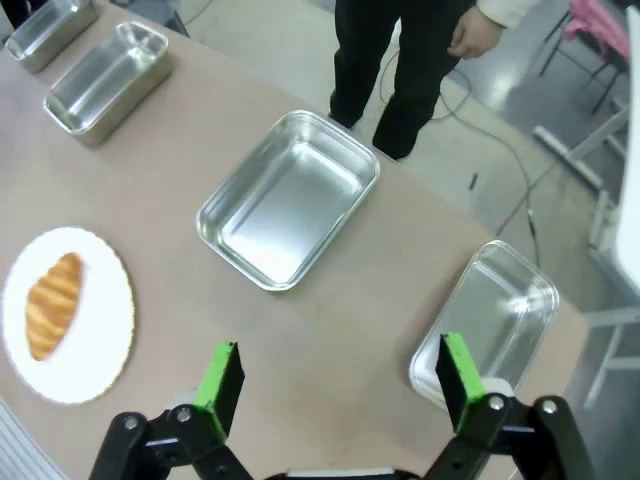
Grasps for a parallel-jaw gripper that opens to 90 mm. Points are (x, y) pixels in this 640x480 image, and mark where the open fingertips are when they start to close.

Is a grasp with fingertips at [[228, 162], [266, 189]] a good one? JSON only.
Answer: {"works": true}

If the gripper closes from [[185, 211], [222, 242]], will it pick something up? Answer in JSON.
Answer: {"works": false, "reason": "slips"}

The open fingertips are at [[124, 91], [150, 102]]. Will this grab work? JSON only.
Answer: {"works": true}

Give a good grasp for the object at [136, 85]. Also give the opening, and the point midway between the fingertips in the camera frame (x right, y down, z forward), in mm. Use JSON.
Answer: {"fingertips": [[61, 142], [78, 120]], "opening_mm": 41, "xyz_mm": [-354, -163, 404]}

